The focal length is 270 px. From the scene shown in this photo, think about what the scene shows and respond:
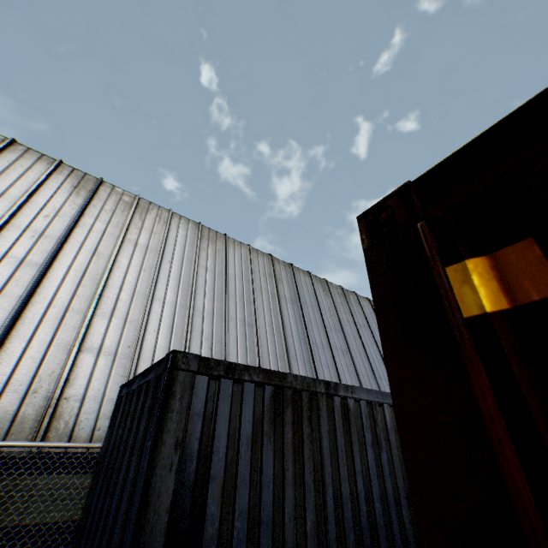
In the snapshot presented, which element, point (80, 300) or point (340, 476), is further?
point (80, 300)

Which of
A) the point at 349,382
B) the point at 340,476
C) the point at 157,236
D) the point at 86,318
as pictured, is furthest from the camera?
the point at 349,382

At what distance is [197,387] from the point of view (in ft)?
9.39

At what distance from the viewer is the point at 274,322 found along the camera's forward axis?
12.3 metres

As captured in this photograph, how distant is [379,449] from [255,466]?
217cm

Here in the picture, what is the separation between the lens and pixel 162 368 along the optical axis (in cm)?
297

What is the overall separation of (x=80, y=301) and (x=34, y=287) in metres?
1.10

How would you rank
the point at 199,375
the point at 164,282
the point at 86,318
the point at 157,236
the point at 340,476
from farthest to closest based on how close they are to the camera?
the point at 157,236
the point at 164,282
the point at 86,318
the point at 340,476
the point at 199,375

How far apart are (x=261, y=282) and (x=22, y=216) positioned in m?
9.00

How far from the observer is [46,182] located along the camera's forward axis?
966 cm

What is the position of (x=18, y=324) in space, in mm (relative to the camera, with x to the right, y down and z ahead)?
(-6227, 1220, 6676)

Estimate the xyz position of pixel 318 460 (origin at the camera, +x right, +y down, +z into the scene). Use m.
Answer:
(0.55, 2.30, 3.38)

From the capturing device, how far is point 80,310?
25.3ft

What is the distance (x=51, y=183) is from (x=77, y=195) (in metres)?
0.82

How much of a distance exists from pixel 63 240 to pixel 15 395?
15.3 ft

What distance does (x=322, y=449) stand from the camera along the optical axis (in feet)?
11.3

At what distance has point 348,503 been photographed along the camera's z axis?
3.34m

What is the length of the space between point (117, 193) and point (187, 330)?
6669 mm

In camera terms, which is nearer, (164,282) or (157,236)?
(164,282)

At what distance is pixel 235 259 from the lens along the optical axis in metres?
13.4

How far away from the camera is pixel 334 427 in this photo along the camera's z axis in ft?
12.2

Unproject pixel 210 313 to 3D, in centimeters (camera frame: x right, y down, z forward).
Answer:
(-242, 151, 1039)

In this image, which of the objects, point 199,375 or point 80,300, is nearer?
point 199,375
